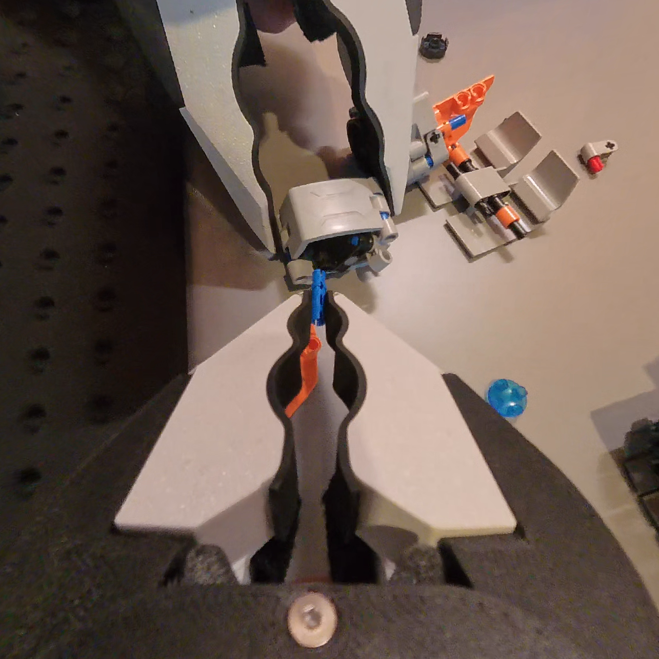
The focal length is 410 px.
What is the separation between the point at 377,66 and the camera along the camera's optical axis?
14.8 cm

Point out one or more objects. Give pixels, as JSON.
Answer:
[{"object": "pin", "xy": [319, 295]}]

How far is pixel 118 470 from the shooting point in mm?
70

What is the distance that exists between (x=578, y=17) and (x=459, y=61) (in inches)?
3.46

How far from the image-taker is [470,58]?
247mm

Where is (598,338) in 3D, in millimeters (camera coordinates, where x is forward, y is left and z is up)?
(185, -117, -4)

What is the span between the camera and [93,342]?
153 mm

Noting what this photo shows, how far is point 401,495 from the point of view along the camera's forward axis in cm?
6.8

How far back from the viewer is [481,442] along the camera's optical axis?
0.078m

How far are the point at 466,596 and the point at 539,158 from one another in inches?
8.87

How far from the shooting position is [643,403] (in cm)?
17.5

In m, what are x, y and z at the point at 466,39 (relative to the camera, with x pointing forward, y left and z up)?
(0.253, -0.081, 0.173)

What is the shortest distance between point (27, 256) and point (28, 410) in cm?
6.4

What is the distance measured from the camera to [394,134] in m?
0.160
